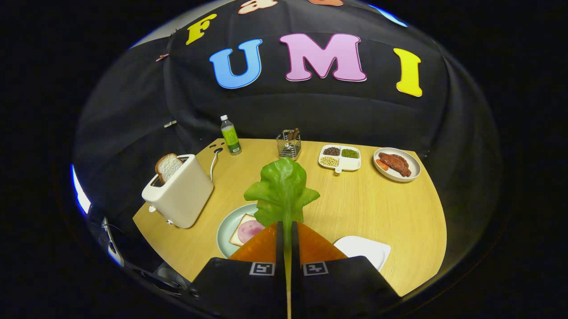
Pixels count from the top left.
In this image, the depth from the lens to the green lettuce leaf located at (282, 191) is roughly 15.6 cm.
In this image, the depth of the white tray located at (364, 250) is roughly 22.9 cm.
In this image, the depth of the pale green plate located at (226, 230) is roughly 31.5 cm.
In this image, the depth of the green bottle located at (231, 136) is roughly 63.7 cm.
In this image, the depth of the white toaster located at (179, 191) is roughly 32.4 cm.
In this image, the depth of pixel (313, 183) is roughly 46.2 cm.
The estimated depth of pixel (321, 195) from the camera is 41.3 cm.
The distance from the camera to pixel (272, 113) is 71.2 cm.
